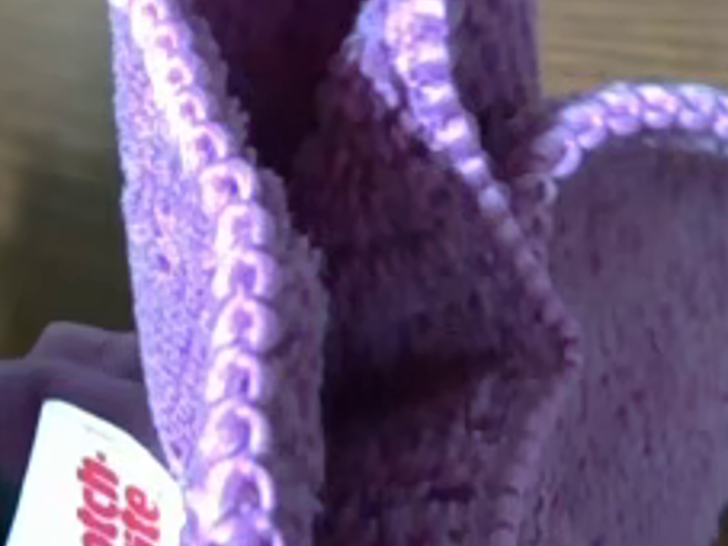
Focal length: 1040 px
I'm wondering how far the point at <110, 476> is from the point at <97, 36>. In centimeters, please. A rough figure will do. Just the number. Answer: 20
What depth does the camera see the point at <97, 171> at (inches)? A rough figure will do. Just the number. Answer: 12
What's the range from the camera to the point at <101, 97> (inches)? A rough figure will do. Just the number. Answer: 12
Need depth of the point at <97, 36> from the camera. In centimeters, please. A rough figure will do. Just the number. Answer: 33
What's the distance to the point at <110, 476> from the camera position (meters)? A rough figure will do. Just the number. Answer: 0.16
